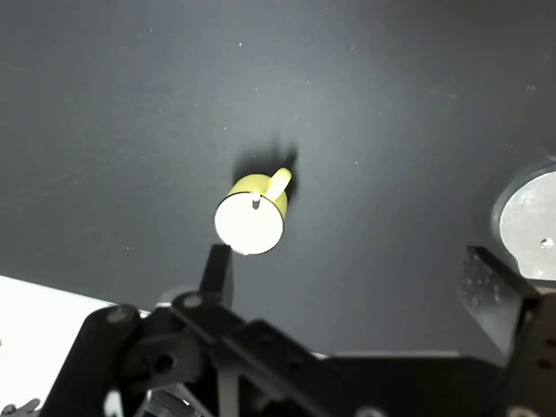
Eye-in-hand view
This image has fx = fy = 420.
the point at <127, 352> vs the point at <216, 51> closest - The point at <127, 352>
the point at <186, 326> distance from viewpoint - 107 mm
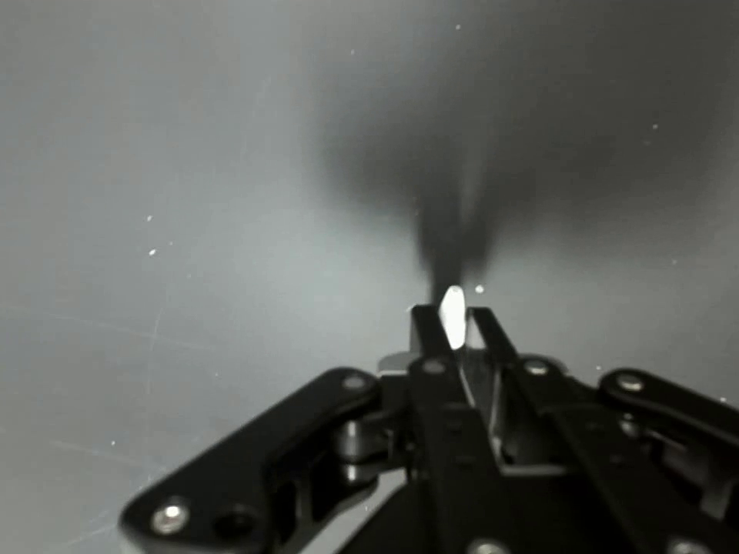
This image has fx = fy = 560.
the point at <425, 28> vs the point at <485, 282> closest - The point at <425, 28>
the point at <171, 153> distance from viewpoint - 193 mm
